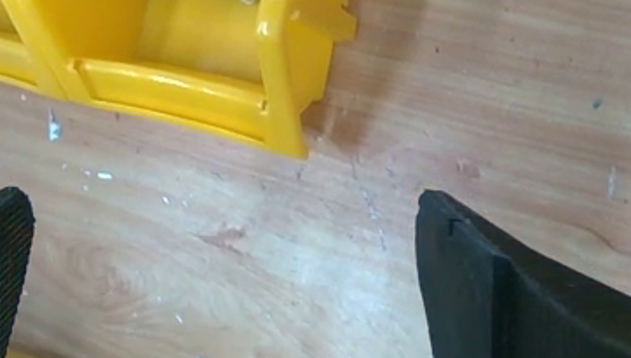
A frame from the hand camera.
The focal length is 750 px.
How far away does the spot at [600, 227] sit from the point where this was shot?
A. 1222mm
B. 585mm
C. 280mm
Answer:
C.
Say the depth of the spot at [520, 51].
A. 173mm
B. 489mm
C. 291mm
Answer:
C.
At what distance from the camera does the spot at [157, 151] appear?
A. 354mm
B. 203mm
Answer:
A.
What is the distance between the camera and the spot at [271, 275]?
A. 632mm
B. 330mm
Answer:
B.
